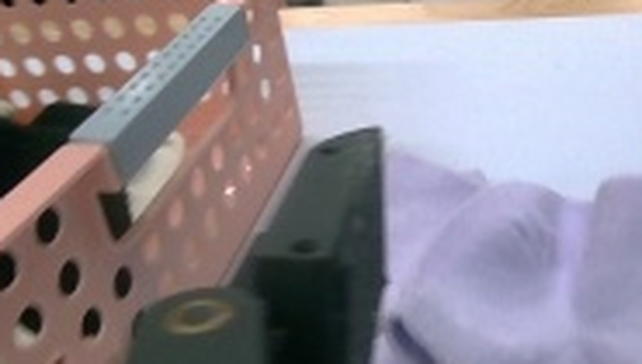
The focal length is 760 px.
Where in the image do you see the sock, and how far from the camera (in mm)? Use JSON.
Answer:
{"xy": [550, 327], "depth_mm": 180}

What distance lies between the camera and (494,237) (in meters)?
0.20

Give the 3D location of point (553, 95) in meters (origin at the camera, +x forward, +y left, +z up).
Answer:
(0.315, -0.101, 0.038)

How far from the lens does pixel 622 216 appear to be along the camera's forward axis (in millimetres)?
187

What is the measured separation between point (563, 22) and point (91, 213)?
0.27 m

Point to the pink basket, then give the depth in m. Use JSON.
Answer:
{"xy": [85, 206], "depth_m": 0.188}

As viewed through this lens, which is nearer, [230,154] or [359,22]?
[230,154]

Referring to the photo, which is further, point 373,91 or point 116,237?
point 373,91

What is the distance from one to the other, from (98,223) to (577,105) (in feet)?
0.65

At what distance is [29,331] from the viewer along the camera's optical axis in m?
0.18

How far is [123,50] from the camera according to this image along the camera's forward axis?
0.34 meters

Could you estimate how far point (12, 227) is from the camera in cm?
15.8

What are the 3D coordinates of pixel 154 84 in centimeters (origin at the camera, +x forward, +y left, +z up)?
(20.2, 4.1, 2.5)

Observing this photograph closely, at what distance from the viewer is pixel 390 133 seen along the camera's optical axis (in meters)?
0.32

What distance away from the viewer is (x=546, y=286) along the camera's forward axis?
0.629 feet

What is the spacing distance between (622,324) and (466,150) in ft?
0.44

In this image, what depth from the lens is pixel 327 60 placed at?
396 millimetres

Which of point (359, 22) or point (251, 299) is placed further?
point (359, 22)
